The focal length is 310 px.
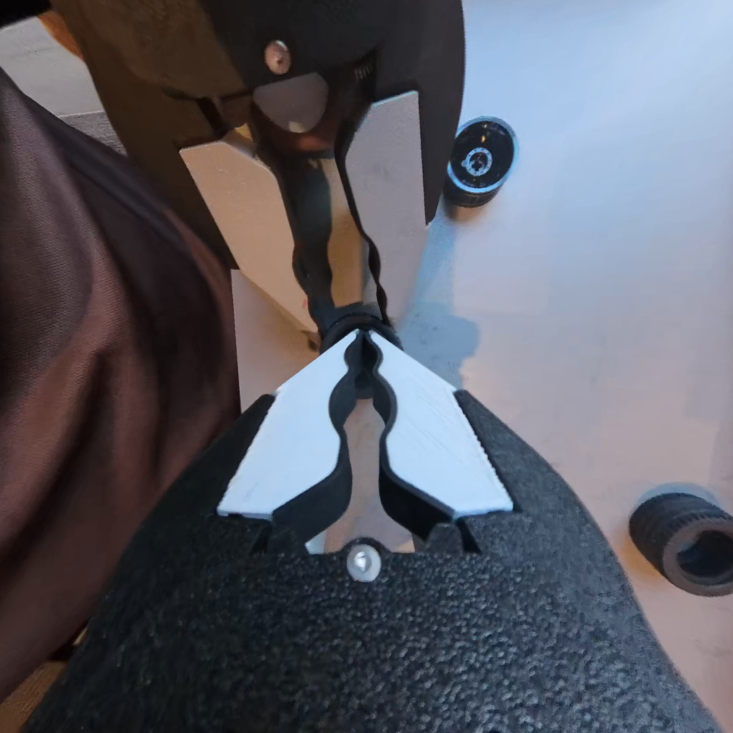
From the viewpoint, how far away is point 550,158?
149 mm

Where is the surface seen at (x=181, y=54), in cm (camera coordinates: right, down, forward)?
(-4.3, -7.3, 7.2)

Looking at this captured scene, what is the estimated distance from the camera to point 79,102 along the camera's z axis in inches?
37.36

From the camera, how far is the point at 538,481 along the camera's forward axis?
0.070 meters

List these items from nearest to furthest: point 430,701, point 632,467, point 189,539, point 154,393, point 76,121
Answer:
point 430,701
point 189,539
point 632,467
point 154,393
point 76,121

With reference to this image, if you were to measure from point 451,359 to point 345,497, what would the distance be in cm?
11.6

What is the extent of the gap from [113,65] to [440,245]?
0.440 feet

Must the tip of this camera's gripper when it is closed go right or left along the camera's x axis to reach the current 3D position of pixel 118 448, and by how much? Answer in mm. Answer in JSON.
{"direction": "left", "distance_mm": 145}

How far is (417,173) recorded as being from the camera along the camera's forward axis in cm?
10.1

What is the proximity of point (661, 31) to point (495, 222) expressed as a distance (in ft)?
0.329

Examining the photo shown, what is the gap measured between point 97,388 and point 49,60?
1482mm

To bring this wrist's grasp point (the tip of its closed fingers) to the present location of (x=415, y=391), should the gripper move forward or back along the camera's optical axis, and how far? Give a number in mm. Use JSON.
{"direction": "back", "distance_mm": 55}

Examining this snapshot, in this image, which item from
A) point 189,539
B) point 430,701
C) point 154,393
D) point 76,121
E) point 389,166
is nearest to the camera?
point 430,701

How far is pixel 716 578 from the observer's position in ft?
0.487

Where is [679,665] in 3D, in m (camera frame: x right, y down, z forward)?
(0.181, 0.173, 0.178)

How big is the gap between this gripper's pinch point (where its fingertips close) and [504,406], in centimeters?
8.7

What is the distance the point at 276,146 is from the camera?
0.124 metres

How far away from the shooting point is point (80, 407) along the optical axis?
16.1 centimetres

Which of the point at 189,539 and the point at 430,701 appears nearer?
the point at 430,701

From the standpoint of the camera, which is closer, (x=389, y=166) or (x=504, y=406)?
(x=389, y=166)

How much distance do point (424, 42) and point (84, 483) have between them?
0.241 metres

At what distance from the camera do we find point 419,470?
0.072 meters

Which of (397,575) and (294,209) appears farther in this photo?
(294,209)

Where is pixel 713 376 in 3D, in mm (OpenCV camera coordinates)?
(173, 5, 153)

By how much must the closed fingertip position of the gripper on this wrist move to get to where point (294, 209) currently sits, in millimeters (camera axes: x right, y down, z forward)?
(-39, -73, 17)

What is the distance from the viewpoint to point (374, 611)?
0.152 ft
